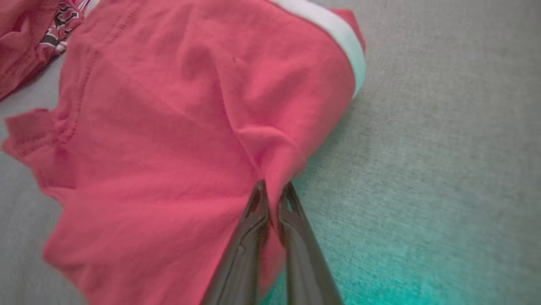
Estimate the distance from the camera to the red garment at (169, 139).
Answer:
Approximately 10.3 centimeters.
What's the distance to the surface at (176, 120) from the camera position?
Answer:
I'd say 9.9 centimeters.
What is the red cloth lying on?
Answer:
A grey fabric surface
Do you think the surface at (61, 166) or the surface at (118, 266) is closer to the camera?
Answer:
It looks like the surface at (118, 266) is nearer.
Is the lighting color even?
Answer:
No, there is a cyan tint toward the bottom right.
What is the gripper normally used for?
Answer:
Grasping and holding things
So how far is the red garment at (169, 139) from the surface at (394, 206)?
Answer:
Estimated: 11.1 centimeters.
